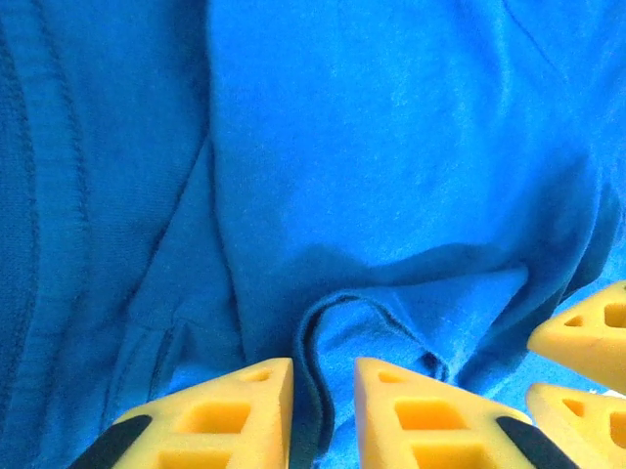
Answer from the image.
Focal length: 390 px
In the actual world, the blue cloth at [391, 147] is how far from pixel [315, 124] (mm)?
=> 26 mm
Does pixel [183, 234] appear closer to the camera than the blue cloth at [391, 147] in this picture? Reply YES or NO.
=> YES
If I'm looking through this camera, how far away is pixel [228, 156] (mm)?
=> 87 mm
Guess how far pixel [129, 346] is from the lens. [mm]
=> 91 mm
From the camera, how far is pixel [192, 18] (mm)?
=> 81 mm
closer to camera: pixel [474, 302] or pixel [211, 272]?
=> pixel [211, 272]
From the camera's point of view, is pixel [315, 124] more than 65 mm away? Reply YES or NO.
=> YES
